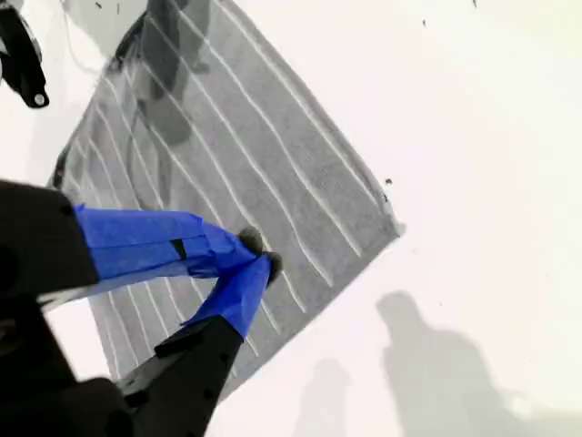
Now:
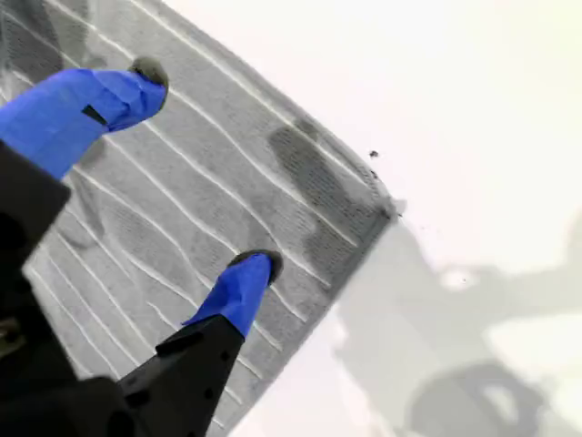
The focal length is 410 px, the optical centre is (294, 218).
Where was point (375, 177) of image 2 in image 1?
[385, 200]
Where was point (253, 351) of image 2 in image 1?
[256, 329]
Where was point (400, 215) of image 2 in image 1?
[399, 236]
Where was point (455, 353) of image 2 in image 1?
[420, 364]
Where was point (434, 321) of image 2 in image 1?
[409, 332]
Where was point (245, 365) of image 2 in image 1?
[248, 341]
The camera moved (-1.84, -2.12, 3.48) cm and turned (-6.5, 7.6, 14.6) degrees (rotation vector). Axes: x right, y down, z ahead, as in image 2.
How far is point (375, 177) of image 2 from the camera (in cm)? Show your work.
In image 1: (385, 200)
Lens distortion: small
Without the rotation = (385, 200) rotated by (6.5, -7.6, -14.6) degrees = (317, 139)
Disparity in x = 317 − 375 = -58 px
Pixels from centre = 317 − 294 = 23 px
Depth = (focal length × move right − pixels from centre × move ahead) ÷ disparity = (410 × (-1.84) − 23 × 3.48) ÷ (-58) = (-754.4 − 80.04) ÷ (-58) = -834.44 ÷ (-58) = 14.4 cm
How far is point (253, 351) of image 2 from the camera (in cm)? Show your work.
In image 1: (256, 329)
Lens distortion: small
Without the rotation = (256, 329) rotated by (6.5, -7.6, -14.6) degrees = (226, 295)
Disparity in y = 295 − 351 = -56 px
Pixels from centre = 295 − 218 = 77 px
Depth = (focal length × move down − pixels from centre × move ahead) ÷ disparity = (410 × (-2.12) − 77 × 3.48) ÷ (-56) = (-869.2 − 267.96) ÷ (-56) = -1137.16 ÷ (-56) = 20.3 cm
